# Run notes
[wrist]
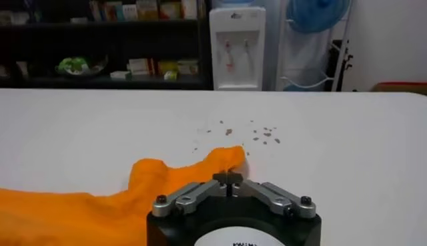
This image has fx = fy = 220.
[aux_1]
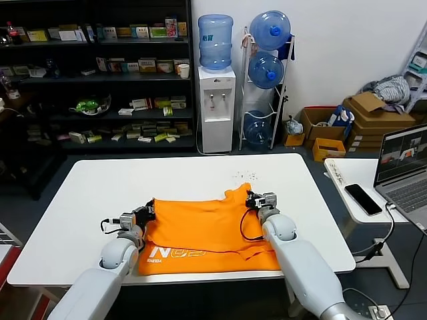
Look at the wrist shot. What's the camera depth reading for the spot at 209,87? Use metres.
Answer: ~1.554 m.
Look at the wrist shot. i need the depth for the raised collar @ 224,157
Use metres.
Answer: ~0.266 m.
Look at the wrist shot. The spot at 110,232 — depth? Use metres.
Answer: ~0.223 m.
